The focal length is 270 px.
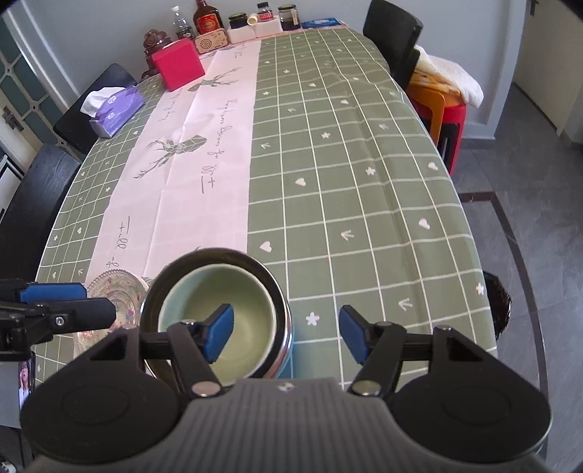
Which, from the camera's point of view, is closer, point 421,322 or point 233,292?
point 233,292

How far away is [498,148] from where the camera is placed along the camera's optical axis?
1.240 metres

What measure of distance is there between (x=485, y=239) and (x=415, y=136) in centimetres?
95.7

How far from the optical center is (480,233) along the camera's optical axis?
1.037m

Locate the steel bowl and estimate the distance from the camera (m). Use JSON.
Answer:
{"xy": [218, 252], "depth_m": 0.225}

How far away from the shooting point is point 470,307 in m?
0.247

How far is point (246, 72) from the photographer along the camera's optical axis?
605 millimetres

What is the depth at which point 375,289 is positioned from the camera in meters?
0.282

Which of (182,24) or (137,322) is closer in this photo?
(137,322)

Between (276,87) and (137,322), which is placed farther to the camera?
(276,87)

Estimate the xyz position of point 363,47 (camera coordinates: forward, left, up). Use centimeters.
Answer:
(58.3, -20.7, 54.1)

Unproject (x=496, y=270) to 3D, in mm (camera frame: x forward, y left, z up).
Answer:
(938, -921, -112)

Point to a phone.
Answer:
[26,378]

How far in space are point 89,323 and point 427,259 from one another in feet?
1.048

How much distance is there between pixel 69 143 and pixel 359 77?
0.820 meters

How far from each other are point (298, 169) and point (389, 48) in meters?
0.455

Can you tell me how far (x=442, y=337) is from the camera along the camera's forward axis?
7.6 cm

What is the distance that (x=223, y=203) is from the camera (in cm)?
38.3

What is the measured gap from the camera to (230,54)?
71.2 cm
